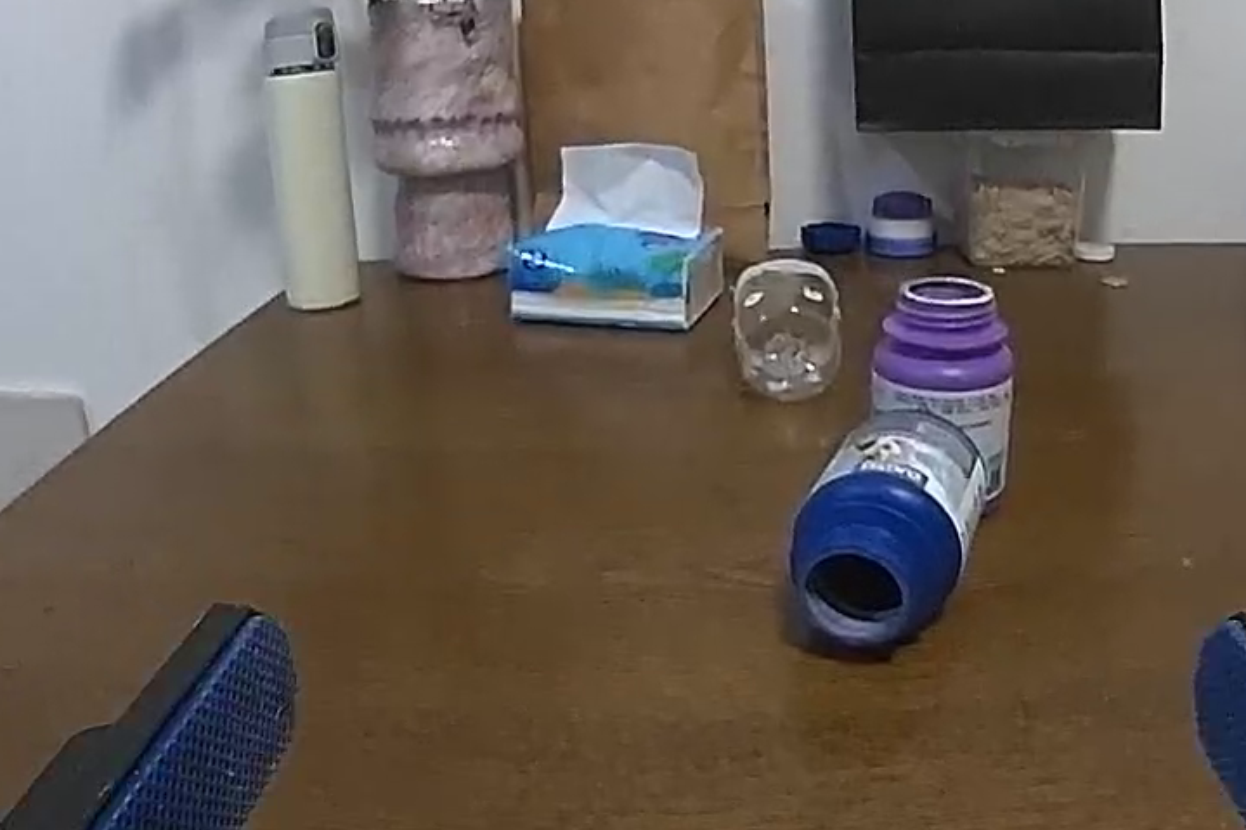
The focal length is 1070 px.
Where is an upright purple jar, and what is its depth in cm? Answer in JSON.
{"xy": [941, 382], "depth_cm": 44.2}
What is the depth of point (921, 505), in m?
0.359
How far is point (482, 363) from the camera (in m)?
0.678
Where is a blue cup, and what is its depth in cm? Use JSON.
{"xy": [893, 532], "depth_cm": 35.2}
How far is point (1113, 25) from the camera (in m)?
0.791
